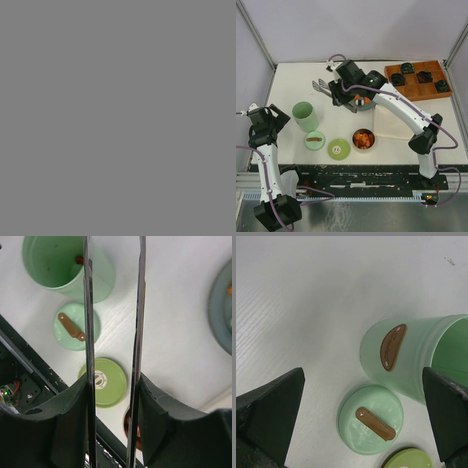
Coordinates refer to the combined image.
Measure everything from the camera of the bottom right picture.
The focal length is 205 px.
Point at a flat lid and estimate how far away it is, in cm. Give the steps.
Location: (371, 425)
Edges: (346, 444), (395, 395)
Apparent span = √((395 − 346)² + (444 − 395)²) = 69 px
Actual span ≈ 10.4 cm
Distance = focal length × actual span / apparent span = 205 × 10.4 / 69 = 30.9 cm
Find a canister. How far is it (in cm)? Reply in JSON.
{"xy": [430, 355], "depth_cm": 17.6}
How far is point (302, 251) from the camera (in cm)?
26.8
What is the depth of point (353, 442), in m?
0.296
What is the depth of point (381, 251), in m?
0.313
